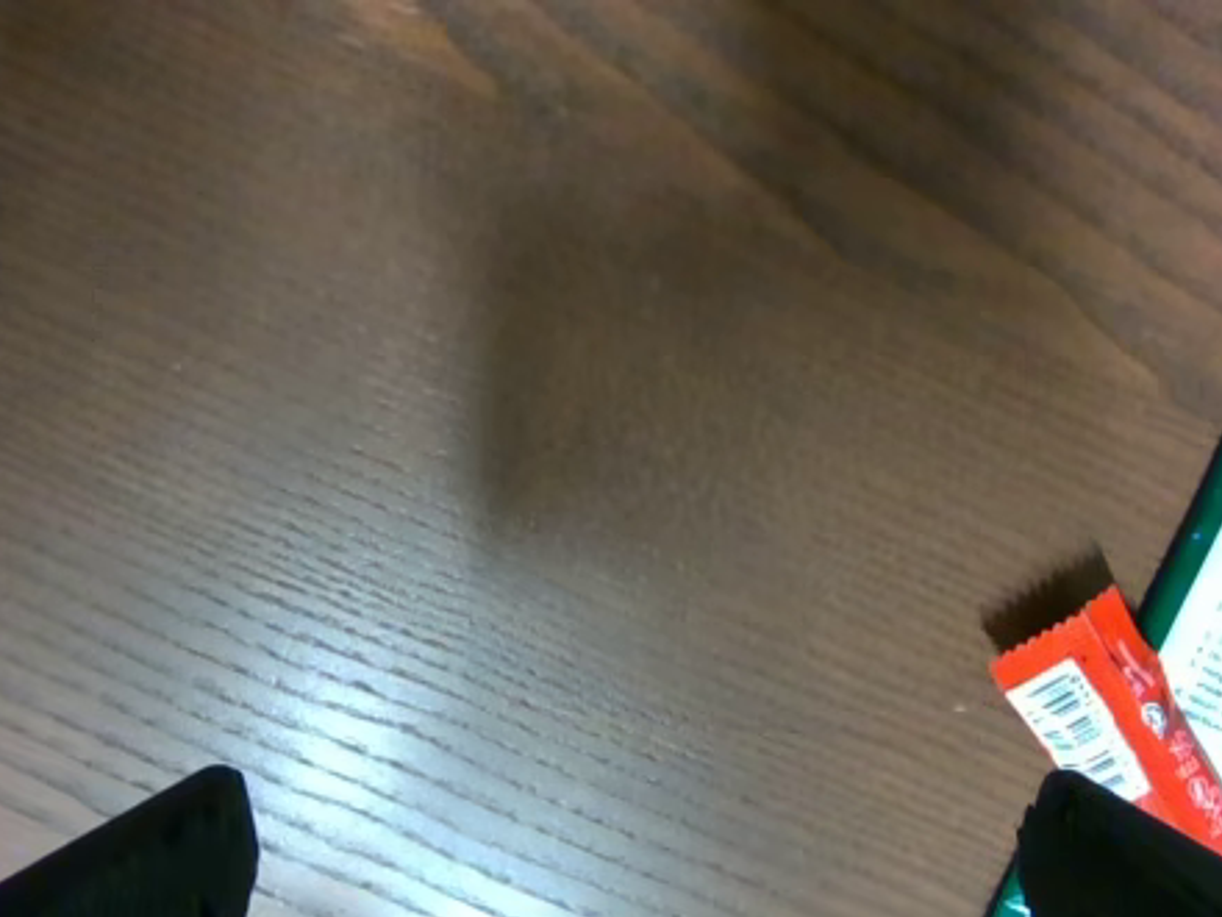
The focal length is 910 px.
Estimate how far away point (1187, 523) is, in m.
0.20
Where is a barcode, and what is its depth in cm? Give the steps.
Pixel: (1059, 707)
Edge pixels: (1053, 760), (1111, 718)
Span in pixels = √((1111 − 1053)² + (760 − 718)²) = 72 px
Actual span ≈ 1.5 cm
Depth = focal length × actual span / span in pixels = 910 × 1.5 / 72 = 19.0 cm
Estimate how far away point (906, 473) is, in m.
0.20
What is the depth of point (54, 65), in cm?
18.1
